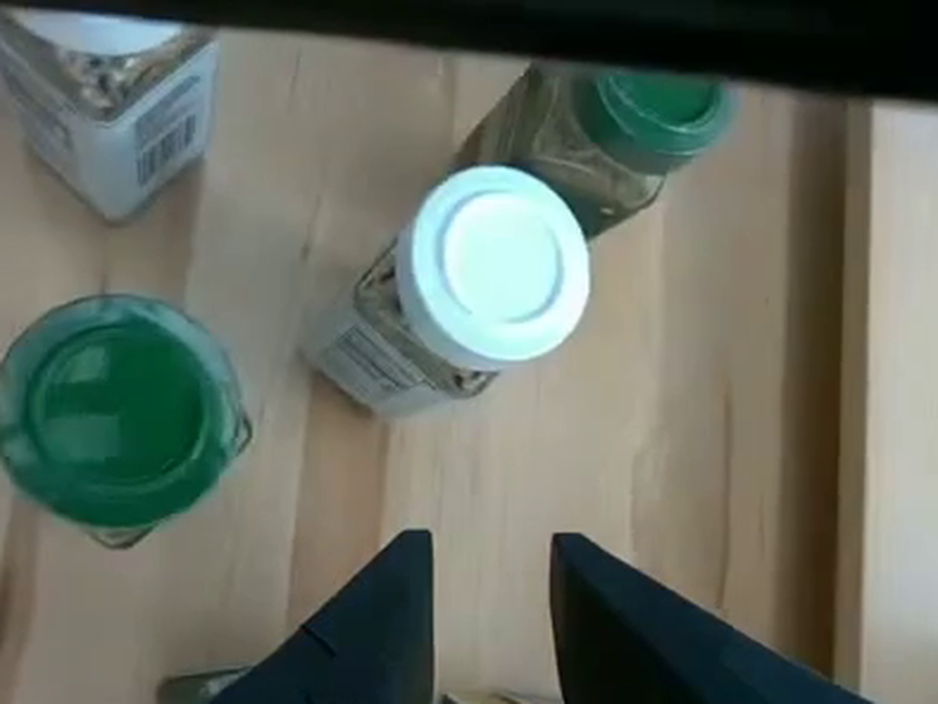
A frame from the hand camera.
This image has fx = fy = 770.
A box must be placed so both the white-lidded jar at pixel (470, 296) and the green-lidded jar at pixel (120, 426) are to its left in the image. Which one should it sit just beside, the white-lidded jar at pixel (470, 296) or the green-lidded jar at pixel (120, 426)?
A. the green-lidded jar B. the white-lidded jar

B

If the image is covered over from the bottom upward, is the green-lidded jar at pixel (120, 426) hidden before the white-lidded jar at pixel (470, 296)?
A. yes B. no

A

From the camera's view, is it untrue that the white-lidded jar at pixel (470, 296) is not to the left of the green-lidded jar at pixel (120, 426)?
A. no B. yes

A

